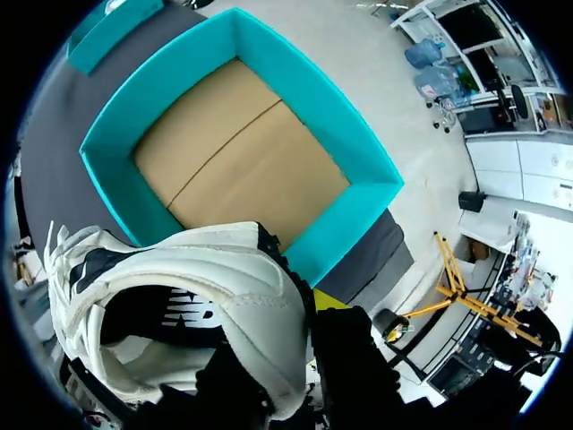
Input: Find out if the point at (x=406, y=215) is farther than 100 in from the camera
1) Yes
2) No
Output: 2
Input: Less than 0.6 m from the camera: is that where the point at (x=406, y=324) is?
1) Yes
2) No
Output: 2
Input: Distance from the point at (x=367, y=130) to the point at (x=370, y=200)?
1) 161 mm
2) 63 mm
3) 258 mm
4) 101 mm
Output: 4
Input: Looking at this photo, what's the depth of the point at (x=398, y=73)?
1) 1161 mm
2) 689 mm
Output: 1
